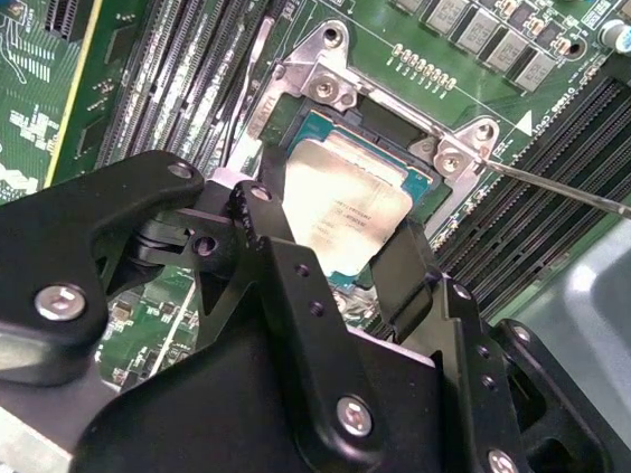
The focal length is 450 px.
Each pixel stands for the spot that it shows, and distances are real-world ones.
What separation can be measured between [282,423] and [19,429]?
1.37 inches

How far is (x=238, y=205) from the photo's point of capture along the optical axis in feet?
0.366

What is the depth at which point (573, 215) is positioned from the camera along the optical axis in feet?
0.510

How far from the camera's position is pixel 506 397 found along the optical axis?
0.089 meters

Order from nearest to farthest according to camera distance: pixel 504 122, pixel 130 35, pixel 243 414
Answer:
1. pixel 243 414
2. pixel 130 35
3. pixel 504 122

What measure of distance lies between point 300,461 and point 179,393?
2.0 cm

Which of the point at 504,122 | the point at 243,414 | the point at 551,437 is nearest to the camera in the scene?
the point at 243,414

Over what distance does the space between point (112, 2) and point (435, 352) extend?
11.0 cm

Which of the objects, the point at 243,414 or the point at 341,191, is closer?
the point at 243,414

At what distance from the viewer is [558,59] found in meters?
0.129

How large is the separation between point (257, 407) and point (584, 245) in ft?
0.477

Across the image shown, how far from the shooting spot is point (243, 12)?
123 millimetres

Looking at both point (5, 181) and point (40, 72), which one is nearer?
point (40, 72)

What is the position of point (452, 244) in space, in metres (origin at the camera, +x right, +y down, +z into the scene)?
(0.050, 0.003, 0.164)

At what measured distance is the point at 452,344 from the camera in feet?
0.326

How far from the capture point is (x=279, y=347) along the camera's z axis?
0.249ft

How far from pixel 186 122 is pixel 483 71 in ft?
0.305

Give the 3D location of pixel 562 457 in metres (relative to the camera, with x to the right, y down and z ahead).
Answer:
(0.052, 0.046, 0.094)

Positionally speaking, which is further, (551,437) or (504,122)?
(504,122)

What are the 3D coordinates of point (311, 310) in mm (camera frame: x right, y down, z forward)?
(-1, 14, 82)

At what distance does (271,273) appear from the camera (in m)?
0.086

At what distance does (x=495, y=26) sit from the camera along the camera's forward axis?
0.118 m

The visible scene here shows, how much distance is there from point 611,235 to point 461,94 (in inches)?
3.13
